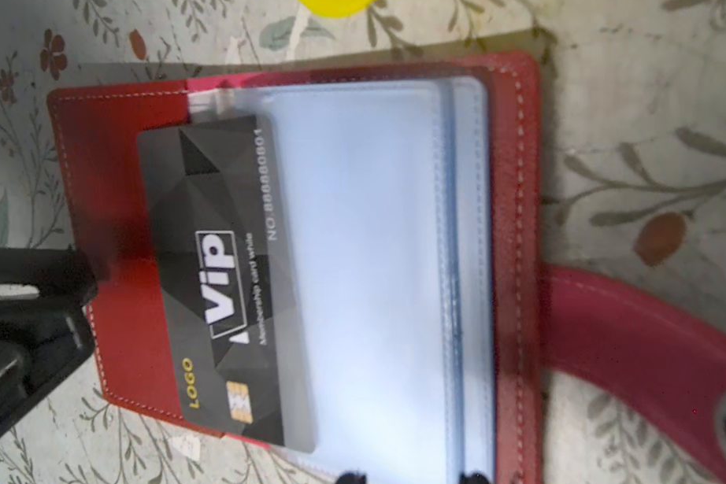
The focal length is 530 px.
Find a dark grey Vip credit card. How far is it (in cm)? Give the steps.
Location: (205, 164)
Opposite edges: (202, 122), (243, 436)
Size in pixels = √((243 − 202)² + (436 − 122)²) = 317 px
True size ≈ 7.8 cm
Depth = focal length × true size / size in pixels = 530 × 7.8 / 317 = 13.0 cm
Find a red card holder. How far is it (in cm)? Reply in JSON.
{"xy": [101, 118], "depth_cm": 14.9}
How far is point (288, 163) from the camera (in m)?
0.117
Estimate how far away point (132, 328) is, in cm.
15.6
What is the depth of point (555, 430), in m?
0.118
